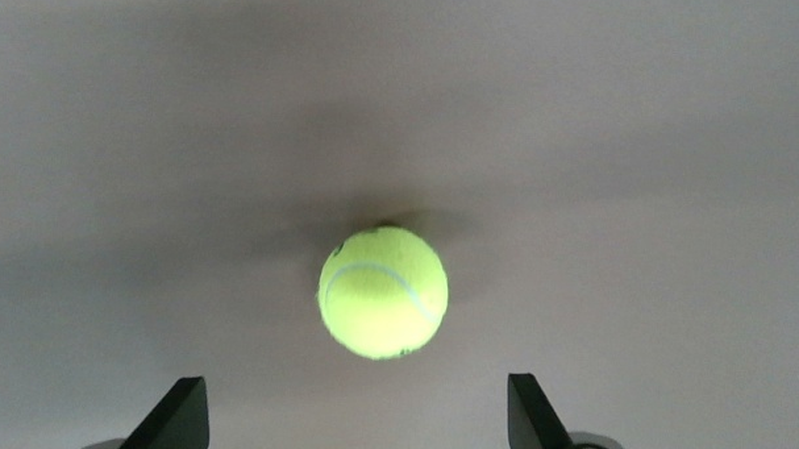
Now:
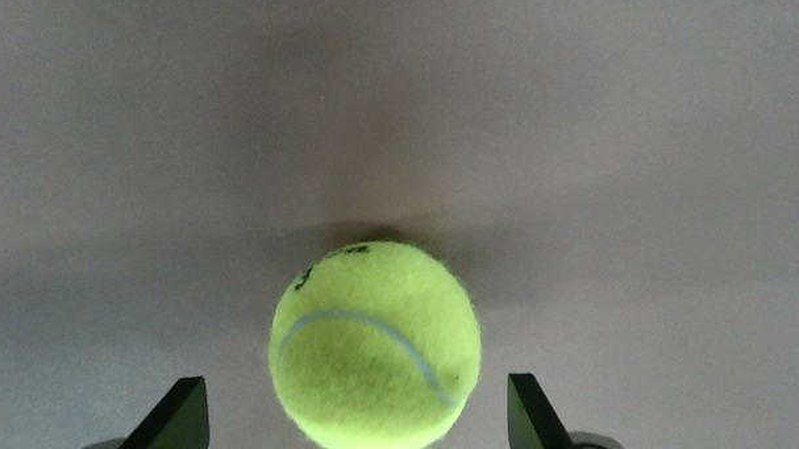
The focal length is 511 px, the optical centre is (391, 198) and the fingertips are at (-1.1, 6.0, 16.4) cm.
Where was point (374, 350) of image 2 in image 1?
[382, 283]
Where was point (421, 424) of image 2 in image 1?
[412, 330]
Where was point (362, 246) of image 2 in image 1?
[373, 230]
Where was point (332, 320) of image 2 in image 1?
[357, 269]
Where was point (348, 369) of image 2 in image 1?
[367, 294]
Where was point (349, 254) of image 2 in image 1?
[365, 234]
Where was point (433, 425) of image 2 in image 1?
[420, 333]
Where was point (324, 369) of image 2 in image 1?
[354, 294]
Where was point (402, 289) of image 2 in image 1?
[397, 250]
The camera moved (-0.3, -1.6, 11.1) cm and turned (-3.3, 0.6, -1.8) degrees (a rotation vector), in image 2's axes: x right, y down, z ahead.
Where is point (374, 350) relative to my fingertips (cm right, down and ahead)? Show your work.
In image 1: (382, 283)
Lens distortion: small
Corrected for the turn = (382, 283) rotated by (3.3, -0.6, 1.8) degrees = (375, 253)
Disparity in y = 253 - 350 = -97 px
Pixels from centre = 253 - 198 = 55 px
Depth = (focal length * move down - pixels from centre * move ahead) / disparity = (511 * (-1.6) - 55 * 11.1) / (-97) = (-817.6 - 610.5) / (-97) = -1428.1 / (-97) = 14.7 cm
Right of the camera = (x - centre x) * depth / focal length = (374 - 391) * 14.7 / 511 = -0.5 cm
Down from the camera = (y - centre y) * depth / focal length = (350 - 198) * 14.7 / 511 = 4.4 cm
From the fingertips = (right, down, depth) - fingertips = (-0.5, 4.4, 14.7) - (-1.1, 6.0, 16.4) = (0.6, -1.6, -1.7) cm
Between the fingers? maybe
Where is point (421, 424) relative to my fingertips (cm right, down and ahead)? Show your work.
In image 1: (412, 330)
Lens distortion: small
Corrected for the turn = (412, 330) rotated by (3.3, -0.6, 1.8) degrees = (403, 299)
Disparity in y = 299 - 424 = -125 px
Pixels from centre = 299 - 198 = 101 px
Depth = (focal length * move down - pixels from centre * move ahead) / disparity = (511 * (-1.6) - 101 * 11.1) / (-125) = (-817.6 - 1121.1) / (-125) = -1938.7 / (-125) = 15.5 cm
Right of the camera = (x - centre x) * depth / focal length = (421 - 391) * 15.5 / 511 = 0.9 cm
Down from the camera = (y - centre y) * depth / focal length = (424 - 198) * 15.5 / 511 = 6.9 cm
From the fingertips = (right, down, depth) - fingertips = (0.9, 6.9, 15.5) - (-1.1, 6.0, 16.4) = (2.0, 0.9, -0.9) cm
Between the fingers? yes
